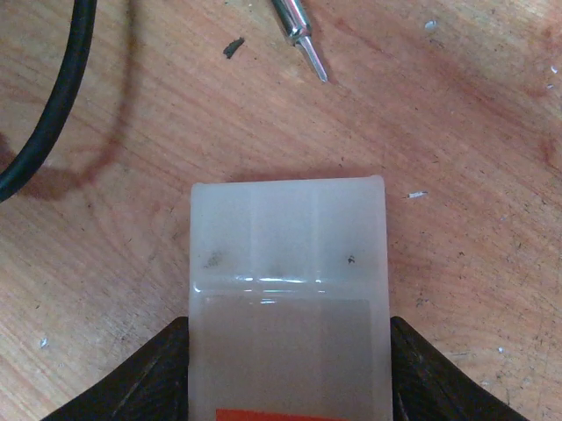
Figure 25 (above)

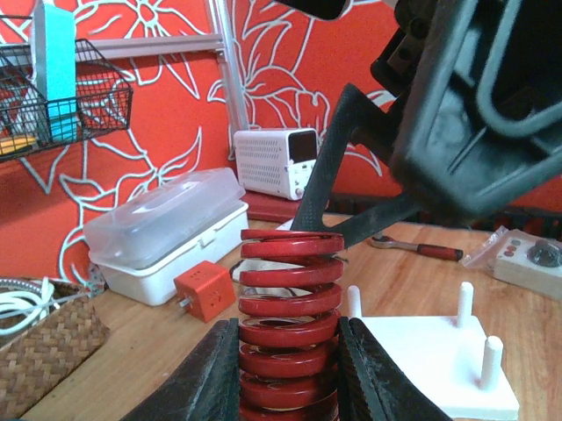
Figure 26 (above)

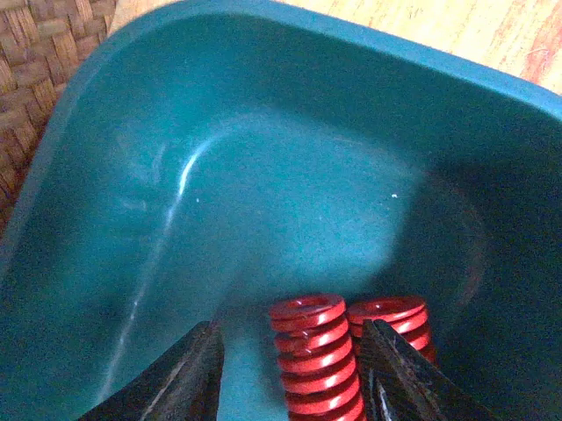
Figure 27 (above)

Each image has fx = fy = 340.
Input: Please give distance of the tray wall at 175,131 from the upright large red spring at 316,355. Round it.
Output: I get 4 inches.
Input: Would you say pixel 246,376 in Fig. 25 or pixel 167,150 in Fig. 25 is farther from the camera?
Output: Pixel 167,150 in Fig. 25, it's more distant.
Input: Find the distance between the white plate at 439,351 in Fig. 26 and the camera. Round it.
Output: I'd estimate 14 inches.
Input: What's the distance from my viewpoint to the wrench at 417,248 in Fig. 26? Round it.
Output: It's 22 inches away.
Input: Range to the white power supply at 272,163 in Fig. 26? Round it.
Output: Depth: 29 inches.
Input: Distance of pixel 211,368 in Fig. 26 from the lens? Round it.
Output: Looks like 3 inches.
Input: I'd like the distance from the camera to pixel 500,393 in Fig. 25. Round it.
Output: Roughly 4 inches from the viewpoint.
